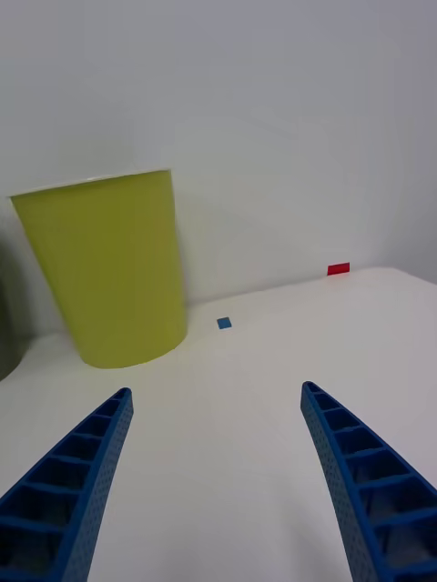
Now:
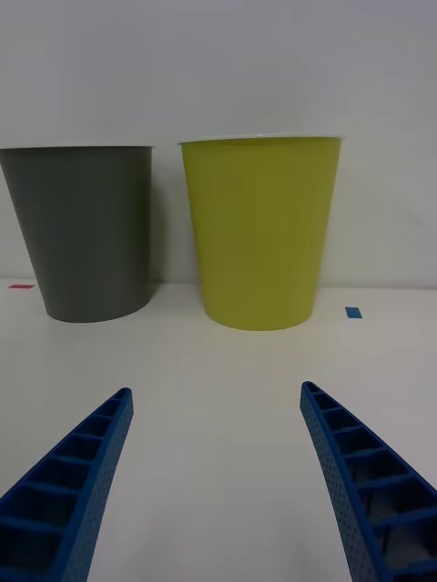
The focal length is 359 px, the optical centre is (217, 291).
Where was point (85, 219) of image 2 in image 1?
out of view
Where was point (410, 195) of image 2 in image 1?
[249, 209]
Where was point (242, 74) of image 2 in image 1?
[67, 119]
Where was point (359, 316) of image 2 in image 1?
[229, 325]
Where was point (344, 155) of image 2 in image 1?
[184, 182]
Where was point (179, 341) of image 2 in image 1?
[56, 397]
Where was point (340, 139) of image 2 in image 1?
[169, 171]
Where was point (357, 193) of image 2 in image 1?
[204, 214]
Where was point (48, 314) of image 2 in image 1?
out of view
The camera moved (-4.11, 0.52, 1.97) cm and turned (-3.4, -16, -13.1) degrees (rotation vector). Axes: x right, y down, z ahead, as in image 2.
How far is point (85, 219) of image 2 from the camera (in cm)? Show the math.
In image 1: out of view, so can't triangulate
Depth by eye ≈ 43.5 cm
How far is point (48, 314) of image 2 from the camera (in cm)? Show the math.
In image 1: out of view, so can't triangulate
Depth by eye ≈ 52.3 cm
